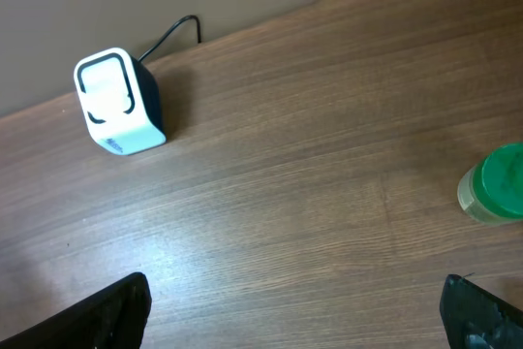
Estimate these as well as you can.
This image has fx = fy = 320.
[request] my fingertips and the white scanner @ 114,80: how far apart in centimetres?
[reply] ~42.9 centimetres.
